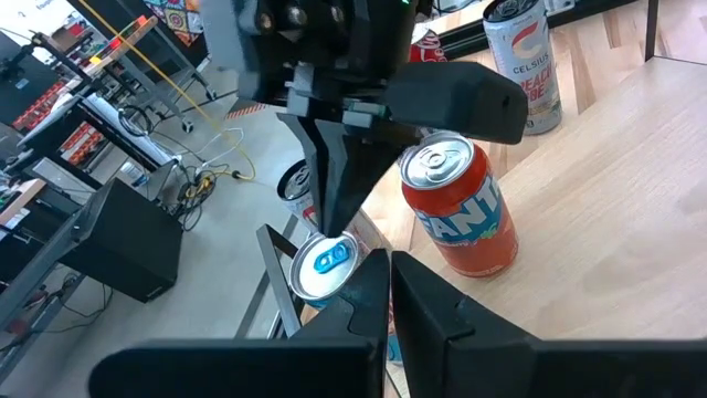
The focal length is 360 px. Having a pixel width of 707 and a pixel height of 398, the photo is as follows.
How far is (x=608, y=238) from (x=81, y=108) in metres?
3.443

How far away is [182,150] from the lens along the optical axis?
3.554 meters

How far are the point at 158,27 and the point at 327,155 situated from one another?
4.553 meters

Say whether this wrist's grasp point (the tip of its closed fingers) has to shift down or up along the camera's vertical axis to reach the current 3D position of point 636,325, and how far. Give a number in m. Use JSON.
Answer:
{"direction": "down", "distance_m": 0.063}

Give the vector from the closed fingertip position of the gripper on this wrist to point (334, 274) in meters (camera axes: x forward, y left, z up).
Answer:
(0.106, 0.024, -0.024)

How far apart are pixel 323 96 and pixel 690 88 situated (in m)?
0.349

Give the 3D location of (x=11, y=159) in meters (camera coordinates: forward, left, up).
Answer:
(2.606, 2.537, 0.313)

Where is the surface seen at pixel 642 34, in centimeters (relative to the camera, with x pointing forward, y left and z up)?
(45.0, -36.3, 21.3)

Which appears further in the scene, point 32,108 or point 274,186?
point 32,108

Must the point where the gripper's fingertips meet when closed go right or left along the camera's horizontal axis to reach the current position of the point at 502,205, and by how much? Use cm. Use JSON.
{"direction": "right", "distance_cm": 9.8}

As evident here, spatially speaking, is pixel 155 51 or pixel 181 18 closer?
pixel 155 51

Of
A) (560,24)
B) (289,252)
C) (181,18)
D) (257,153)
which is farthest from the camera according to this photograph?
(181,18)

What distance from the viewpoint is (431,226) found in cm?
26.2

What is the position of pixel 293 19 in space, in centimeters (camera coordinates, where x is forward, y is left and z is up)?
(14.1, 2.5, 7.2)

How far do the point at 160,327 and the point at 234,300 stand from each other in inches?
21.54

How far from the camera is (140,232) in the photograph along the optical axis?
86.36 inches

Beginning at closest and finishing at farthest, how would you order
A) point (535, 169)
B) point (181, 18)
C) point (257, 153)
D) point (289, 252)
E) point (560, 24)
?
point (289, 252) → point (535, 169) → point (560, 24) → point (257, 153) → point (181, 18)

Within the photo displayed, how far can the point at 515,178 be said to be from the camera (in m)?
0.357

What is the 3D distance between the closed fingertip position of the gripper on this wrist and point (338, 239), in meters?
0.123

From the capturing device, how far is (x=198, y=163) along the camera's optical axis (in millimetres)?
3185

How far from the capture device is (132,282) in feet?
6.867

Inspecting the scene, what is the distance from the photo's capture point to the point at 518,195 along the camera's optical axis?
343 mm

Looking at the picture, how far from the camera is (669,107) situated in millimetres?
320

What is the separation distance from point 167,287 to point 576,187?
2394 mm

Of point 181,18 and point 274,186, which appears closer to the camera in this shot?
point 274,186

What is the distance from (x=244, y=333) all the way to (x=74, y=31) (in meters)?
4.425

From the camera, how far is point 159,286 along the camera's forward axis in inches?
85.79
